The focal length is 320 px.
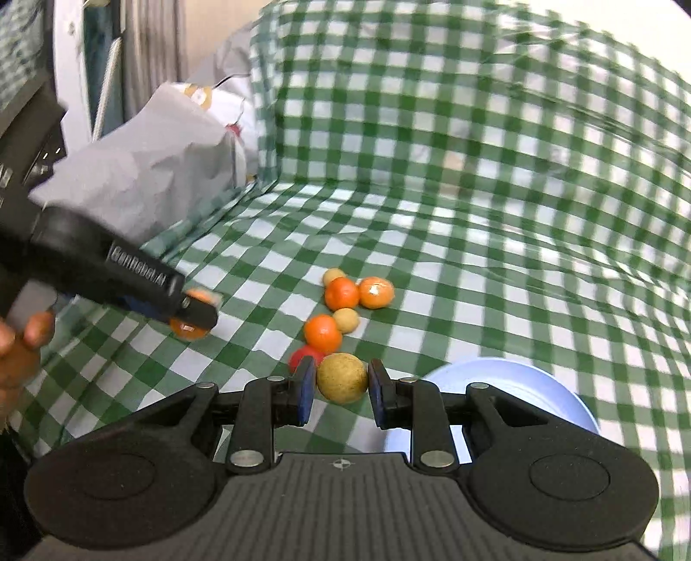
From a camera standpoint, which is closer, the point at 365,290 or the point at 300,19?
the point at 365,290

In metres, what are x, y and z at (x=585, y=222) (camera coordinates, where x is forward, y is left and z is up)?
(0.453, -0.435, 0.120)

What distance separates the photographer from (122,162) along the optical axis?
1.080 ft

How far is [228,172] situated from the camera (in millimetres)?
517

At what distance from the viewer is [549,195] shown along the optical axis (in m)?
0.462

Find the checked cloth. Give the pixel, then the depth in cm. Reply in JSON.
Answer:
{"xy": [475, 281], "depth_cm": 38.7}

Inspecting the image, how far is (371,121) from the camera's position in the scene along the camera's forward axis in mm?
513

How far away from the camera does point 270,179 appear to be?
0.563 meters

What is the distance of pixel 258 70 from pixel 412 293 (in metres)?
0.503

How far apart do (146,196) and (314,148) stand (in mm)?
323

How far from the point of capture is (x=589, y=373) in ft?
0.898

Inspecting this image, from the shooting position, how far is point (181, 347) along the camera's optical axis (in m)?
0.289

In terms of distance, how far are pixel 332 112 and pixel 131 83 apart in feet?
1.979

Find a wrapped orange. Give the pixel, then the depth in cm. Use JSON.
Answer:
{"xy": [190, 330], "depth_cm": 20.8}

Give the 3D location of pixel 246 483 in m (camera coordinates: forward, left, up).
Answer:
(0.049, 0.018, -0.035)

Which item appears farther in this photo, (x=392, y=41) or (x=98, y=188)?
(x=392, y=41)

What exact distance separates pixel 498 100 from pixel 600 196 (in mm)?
248

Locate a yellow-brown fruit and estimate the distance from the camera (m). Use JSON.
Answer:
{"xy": [342, 378], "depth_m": 0.127}

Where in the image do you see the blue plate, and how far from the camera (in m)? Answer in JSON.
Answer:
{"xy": [540, 389], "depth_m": 0.249}

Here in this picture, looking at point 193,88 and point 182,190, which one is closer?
point 182,190

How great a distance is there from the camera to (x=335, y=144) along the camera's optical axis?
552 millimetres
